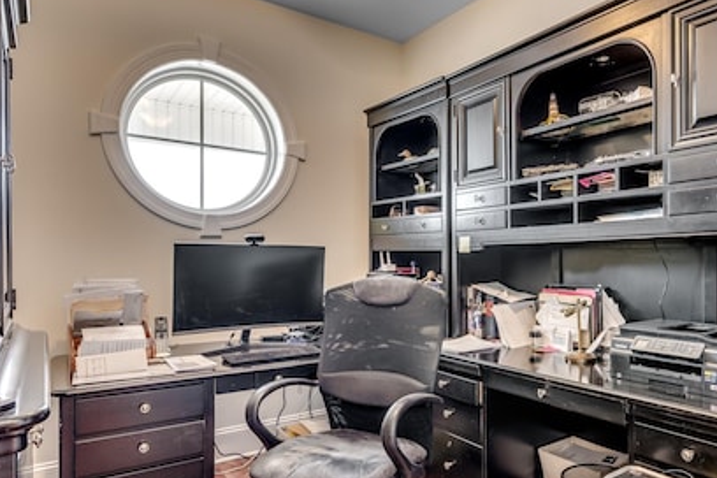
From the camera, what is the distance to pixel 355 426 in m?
2.26

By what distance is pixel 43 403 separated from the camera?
47.4 inches

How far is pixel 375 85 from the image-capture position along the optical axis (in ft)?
12.9

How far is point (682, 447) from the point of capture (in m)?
1.55

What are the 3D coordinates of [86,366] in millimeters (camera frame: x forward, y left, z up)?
(2303, 1042, -498)

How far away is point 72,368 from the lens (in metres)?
2.43

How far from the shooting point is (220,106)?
351 cm

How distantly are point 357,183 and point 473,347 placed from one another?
1611mm

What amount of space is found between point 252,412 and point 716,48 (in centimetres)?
212

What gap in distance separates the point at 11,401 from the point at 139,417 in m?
1.32

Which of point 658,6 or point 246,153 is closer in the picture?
point 658,6

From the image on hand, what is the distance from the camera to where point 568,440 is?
244 cm

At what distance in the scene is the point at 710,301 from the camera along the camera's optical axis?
79.7 inches

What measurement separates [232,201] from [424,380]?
6.34 feet

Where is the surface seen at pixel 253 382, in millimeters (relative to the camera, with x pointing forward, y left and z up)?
(2702, 483, -687)

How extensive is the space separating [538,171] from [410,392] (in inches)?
47.9

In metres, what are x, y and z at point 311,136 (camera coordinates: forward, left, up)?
(3.65, 0.29, 0.68)

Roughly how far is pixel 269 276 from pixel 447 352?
1.05 m

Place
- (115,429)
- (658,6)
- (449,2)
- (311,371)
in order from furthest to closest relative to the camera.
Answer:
(449,2)
(311,371)
(115,429)
(658,6)

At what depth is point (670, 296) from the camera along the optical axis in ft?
7.21

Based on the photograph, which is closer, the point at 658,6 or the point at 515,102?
the point at 658,6

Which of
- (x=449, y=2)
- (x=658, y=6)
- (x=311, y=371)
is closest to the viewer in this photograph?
(x=658, y=6)

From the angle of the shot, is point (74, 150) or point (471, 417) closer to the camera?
point (471, 417)
